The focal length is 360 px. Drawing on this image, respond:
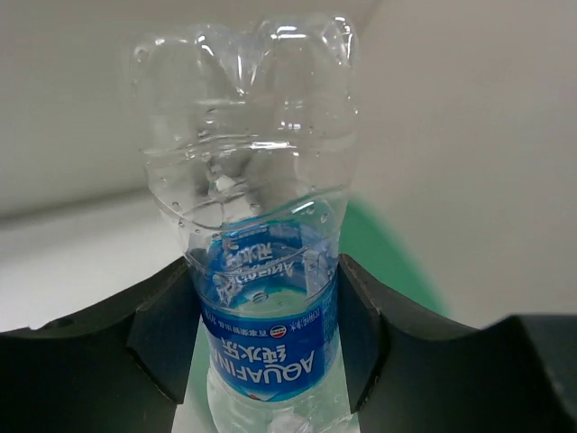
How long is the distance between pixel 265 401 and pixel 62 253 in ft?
1.37

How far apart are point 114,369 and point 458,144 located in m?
0.54

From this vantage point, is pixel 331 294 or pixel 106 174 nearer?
pixel 331 294

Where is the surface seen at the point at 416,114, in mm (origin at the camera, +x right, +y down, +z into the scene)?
(202, -158, 526)

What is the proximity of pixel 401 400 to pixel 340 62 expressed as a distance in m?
0.57

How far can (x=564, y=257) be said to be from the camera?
45.7cm

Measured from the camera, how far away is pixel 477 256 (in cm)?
52.8

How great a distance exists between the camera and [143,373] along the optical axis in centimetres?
8.5

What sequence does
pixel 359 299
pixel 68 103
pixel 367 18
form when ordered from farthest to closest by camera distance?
pixel 367 18 > pixel 68 103 > pixel 359 299

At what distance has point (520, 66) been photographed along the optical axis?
0.43m

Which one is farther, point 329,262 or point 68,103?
point 68,103

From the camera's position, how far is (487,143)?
1.568 feet

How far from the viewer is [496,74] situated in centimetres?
44.8

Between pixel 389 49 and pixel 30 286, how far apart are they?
1.883 feet

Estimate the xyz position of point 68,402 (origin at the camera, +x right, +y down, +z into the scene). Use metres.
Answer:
(-0.036, 0.031, 0.060)

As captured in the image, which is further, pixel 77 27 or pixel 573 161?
pixel 573 161

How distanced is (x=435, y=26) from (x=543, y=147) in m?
0.21

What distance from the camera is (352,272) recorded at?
117 millimetres

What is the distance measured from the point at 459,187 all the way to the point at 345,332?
1.555 feet

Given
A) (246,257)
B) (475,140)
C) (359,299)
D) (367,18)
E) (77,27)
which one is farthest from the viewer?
(367,18)

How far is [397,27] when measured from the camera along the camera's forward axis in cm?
50.7

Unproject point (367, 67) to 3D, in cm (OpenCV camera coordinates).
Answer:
(13.5, -24.0, 55.3)

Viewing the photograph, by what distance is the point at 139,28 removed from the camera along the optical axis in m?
0.34
